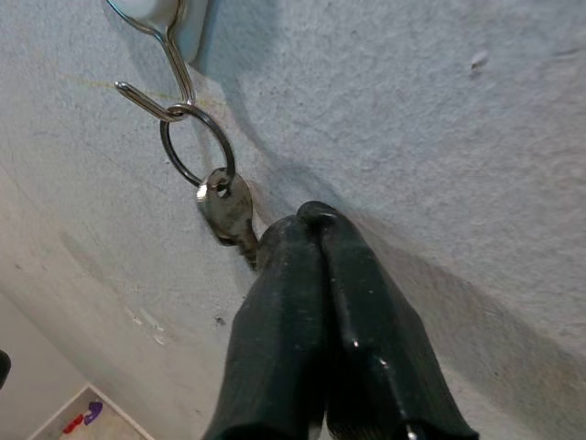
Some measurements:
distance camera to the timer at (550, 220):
Not visible.
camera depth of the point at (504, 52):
6.4 centimeters.
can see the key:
Y.
